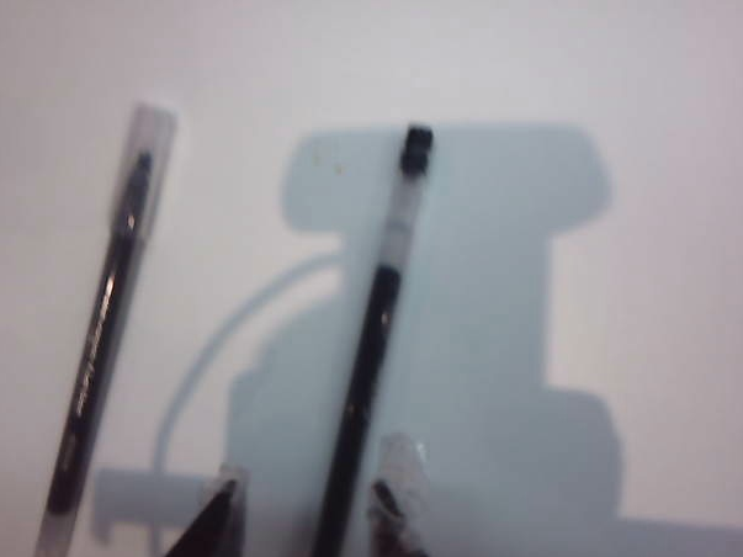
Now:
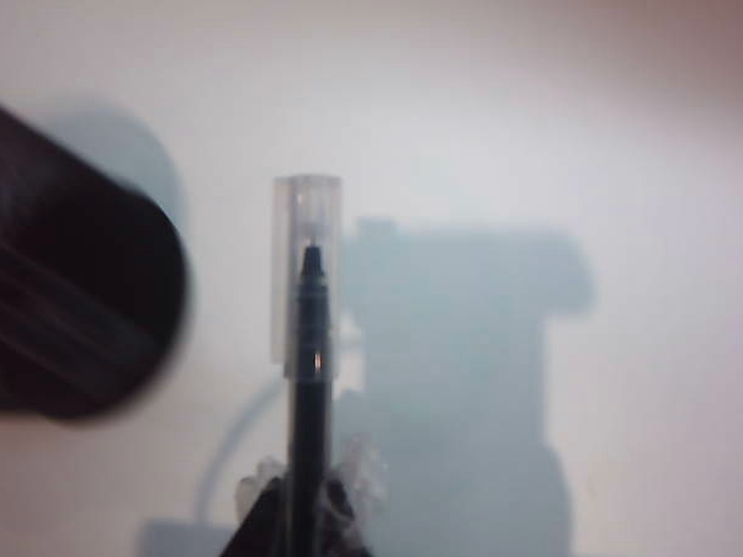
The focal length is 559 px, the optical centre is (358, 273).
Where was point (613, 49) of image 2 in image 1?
out of view
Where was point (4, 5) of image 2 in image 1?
out of view
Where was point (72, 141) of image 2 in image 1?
out of view
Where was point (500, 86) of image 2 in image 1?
out of view
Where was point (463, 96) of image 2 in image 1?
out of view
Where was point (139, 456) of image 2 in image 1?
out of view
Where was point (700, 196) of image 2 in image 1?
out of view
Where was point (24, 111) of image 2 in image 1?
out of view
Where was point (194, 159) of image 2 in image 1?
out of view
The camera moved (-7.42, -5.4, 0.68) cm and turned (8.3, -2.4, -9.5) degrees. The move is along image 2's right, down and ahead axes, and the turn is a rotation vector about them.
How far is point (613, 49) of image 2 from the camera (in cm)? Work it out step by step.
Match in image 1: out of view, so can't triangulate
Depth ≈ 17.2 cm
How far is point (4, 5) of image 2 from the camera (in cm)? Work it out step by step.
Match in image 1: out of view, so can't triangulate
Depth ≈ 22.8 cm
